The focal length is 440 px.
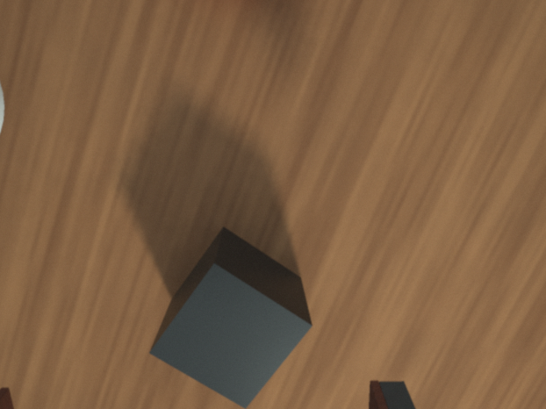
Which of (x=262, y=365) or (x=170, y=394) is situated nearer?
(x=262, y=365)

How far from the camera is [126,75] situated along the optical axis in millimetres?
151

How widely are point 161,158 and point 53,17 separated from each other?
0.190 feet

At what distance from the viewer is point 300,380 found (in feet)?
0.604

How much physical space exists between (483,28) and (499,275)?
0.094 m

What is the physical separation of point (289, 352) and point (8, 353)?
119 millimetres

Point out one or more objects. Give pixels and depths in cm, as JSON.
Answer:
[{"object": "block", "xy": [233, 319], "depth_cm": 13.5}]

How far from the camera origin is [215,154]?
15.9 cm

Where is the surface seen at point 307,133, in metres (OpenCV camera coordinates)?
(0.013, -0.026, 0.159)

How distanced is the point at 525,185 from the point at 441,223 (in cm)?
3.4

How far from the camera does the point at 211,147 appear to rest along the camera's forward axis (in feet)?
0.520

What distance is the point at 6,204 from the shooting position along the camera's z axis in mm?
161

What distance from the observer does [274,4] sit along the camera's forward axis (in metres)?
0.147

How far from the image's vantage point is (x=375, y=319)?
0.178m

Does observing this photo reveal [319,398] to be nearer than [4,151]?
No

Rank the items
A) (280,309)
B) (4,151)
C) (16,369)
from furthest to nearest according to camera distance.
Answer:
(16,369)
(4,151)
(280,309)

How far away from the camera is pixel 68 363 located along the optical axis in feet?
0.586

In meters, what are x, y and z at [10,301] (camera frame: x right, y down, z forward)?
(-0.103, 0.038, 0.171)
